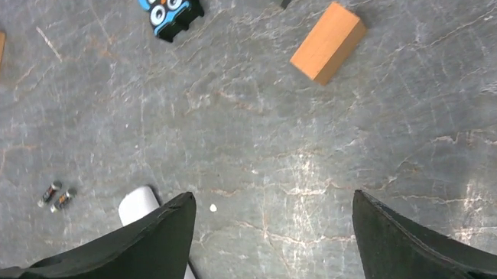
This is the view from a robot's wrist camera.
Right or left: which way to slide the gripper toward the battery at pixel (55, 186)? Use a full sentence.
The lateral correction needed for the battery at pixel (55, 186) is to the left.
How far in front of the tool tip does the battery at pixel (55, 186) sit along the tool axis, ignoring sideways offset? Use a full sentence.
The gripper's remaining advance to be level with the battery at pixel (55, 186) is 14.5 centimeters.
